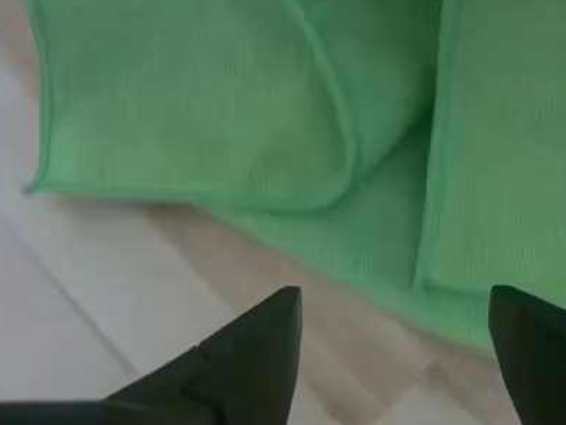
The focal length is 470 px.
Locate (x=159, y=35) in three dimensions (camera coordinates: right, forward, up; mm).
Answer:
(-49, 200, 72)

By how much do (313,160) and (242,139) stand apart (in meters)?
0.03

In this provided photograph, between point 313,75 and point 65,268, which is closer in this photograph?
point 313,75

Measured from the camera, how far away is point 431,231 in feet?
0.56

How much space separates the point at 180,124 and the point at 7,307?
0.10m

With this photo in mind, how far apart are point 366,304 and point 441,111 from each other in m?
0.08

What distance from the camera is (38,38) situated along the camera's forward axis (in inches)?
8.26

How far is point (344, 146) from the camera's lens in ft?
0.58

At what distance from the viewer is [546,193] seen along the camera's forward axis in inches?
6.37

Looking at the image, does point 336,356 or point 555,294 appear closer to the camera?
point 555,294

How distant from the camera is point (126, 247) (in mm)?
203

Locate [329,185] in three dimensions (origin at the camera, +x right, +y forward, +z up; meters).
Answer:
(0.018, 0.181, 0.011)

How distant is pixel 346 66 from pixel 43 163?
0.425 feet

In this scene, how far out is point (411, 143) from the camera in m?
0.18

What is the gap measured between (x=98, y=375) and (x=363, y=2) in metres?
0.18

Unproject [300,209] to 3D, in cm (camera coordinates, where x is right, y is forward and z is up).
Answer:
(0.7, 18.6, 0.1)

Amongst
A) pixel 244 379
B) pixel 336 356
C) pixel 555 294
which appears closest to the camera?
pixel 244 379

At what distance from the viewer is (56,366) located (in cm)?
20.2

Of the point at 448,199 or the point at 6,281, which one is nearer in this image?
the point at 448,199

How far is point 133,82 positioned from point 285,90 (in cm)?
6.3

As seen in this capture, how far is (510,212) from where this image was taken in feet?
0.54

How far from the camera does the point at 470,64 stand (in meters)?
0.17

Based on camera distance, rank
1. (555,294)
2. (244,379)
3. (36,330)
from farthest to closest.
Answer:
(36,330) > (555,294) > (244,379)
